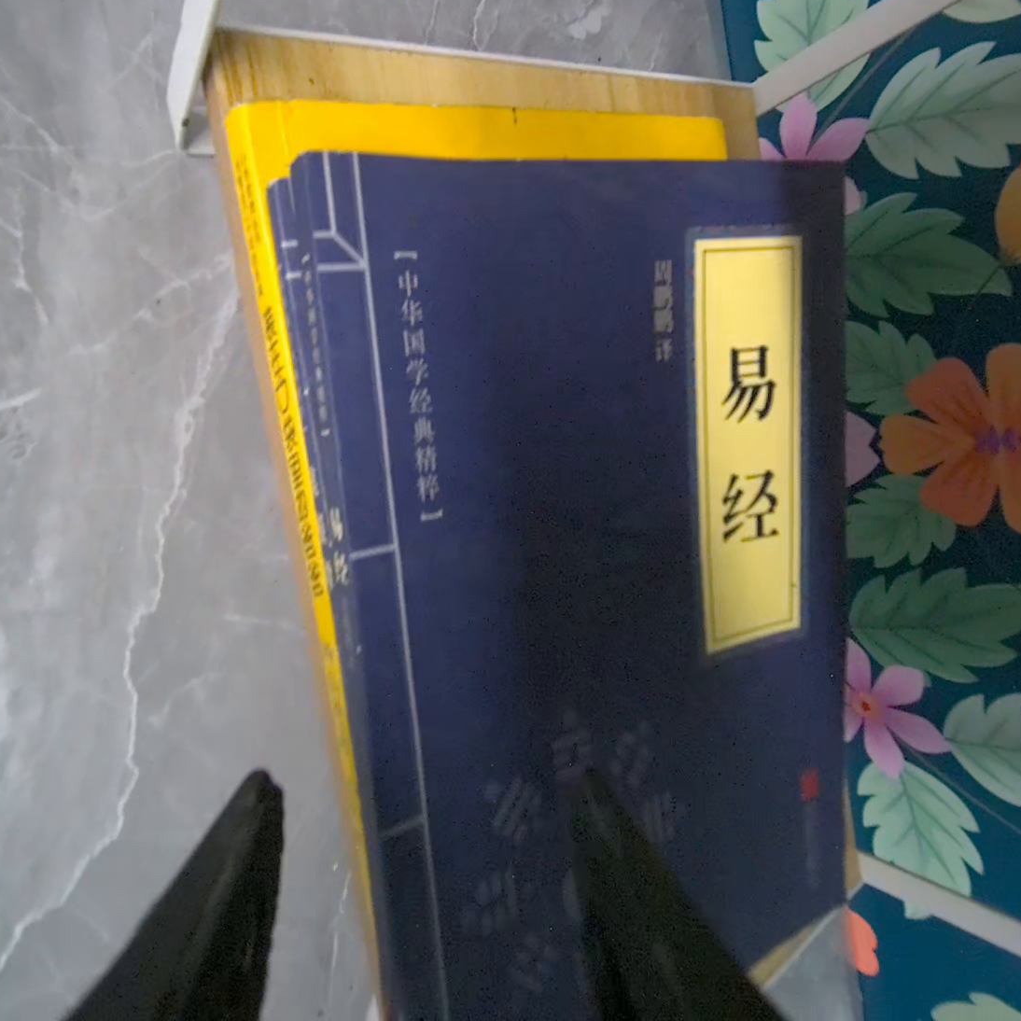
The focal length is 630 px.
Would nudging the yellow title label @ [748, 272] rightward in the camera's view give it more room from the navy book @ [567, 334]?
Answer:
Yes.
Suppose the navy book @ [567, 334] stays put and the yellow title label @ [748, 272] gets nudged toward it. Seen from the camera, does the yellow title label @ [748, 272] slide left or right?
Answer:
Left.
